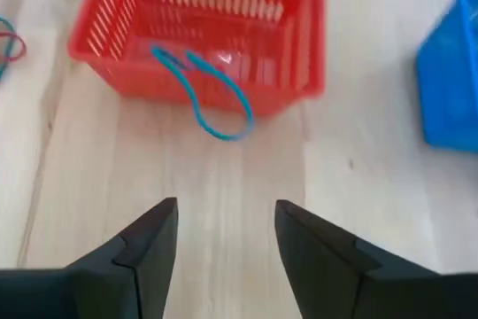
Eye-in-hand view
### Which side edge of the image, right or left, would the blue basket at pixel (x=455, y=84) reach first if pushed sideways along the shortest route out?
A: right B: left
A: right

### If the image were rotated a full 360 degrees, which side would the blue basket at pixel (x=455, y=84) be on, left or right?
A: left B: right
B: right

